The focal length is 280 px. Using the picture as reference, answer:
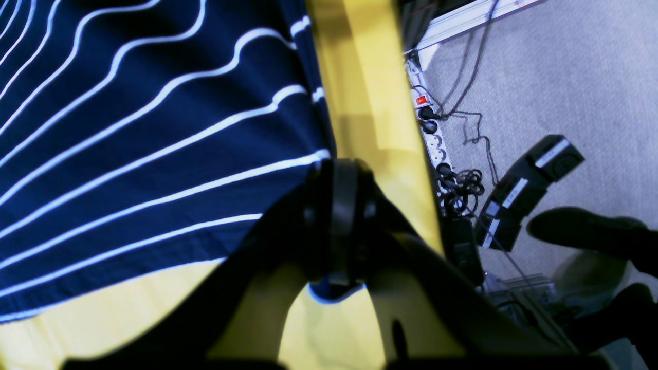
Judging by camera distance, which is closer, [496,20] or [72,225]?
[72,225]

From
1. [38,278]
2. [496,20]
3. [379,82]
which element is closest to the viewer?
[379,82]

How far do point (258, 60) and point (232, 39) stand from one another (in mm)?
22

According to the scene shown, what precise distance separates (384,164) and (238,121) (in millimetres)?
98

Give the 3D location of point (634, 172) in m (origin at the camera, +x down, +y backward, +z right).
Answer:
(-0.045, -0.822, 0.901)

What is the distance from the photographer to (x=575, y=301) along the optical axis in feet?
2.82

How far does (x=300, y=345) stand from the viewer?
8.35 inches

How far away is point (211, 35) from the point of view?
0.568 ft

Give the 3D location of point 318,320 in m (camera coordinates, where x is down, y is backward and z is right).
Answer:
(0.098, -0.206, -0.011)

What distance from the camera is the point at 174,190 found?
7.87 inches

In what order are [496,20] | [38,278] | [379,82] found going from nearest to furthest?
[379,82]
[38,278]
[496,20]

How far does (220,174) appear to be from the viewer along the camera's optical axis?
18.8 centimetres

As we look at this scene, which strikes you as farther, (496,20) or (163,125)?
(496,20)

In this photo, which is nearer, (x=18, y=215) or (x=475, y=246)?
(x=18, y=215)

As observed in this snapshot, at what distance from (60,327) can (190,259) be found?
17.3 centimetres

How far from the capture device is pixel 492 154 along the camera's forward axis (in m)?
0.88

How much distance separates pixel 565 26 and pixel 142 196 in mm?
1074

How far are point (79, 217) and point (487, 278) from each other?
1044 mm

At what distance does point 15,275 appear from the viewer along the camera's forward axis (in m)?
0.25

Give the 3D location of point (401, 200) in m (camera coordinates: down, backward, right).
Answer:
(0.008, -0.186, 0.045)

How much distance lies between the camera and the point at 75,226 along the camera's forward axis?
0.741 ft

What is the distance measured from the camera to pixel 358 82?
173 mm

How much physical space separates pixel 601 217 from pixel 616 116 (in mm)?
298
